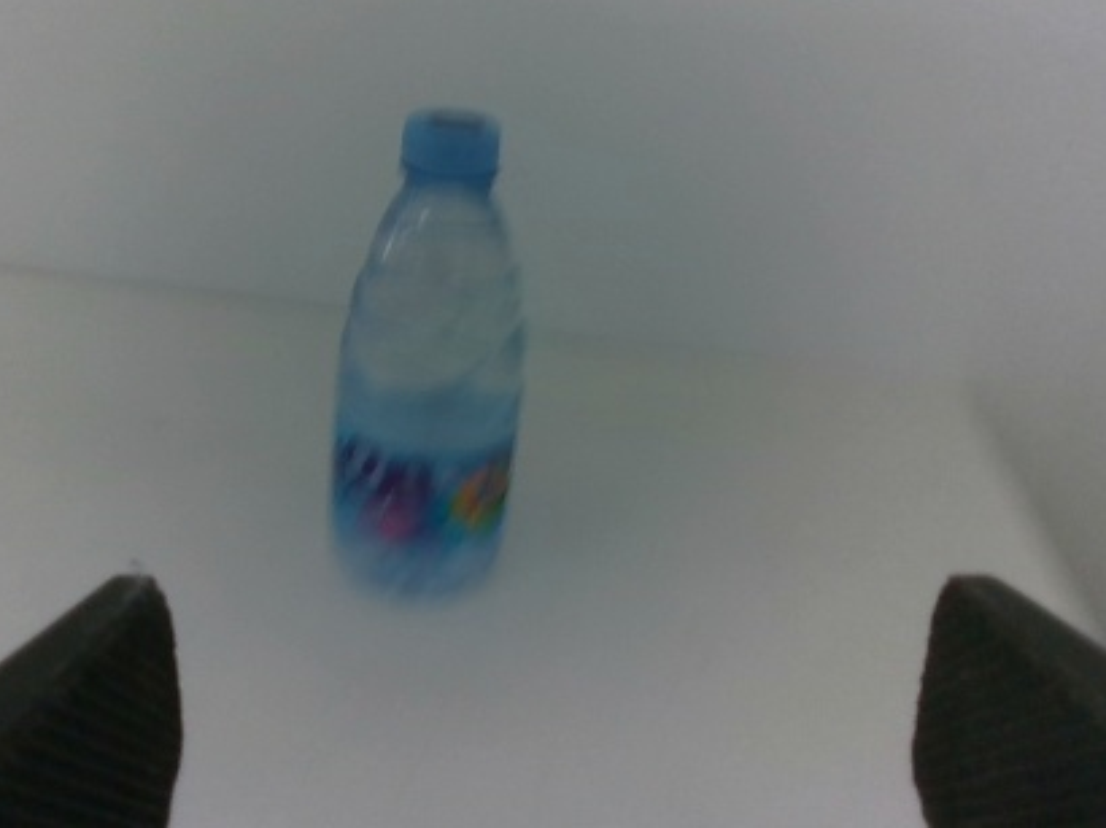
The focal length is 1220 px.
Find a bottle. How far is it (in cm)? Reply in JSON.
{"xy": [427, 381], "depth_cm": 40.3}
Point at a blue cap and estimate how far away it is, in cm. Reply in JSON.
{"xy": [446, 138], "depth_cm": 38.2}
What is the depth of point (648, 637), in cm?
44.3
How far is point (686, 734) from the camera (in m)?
0.401
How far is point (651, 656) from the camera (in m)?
0.434
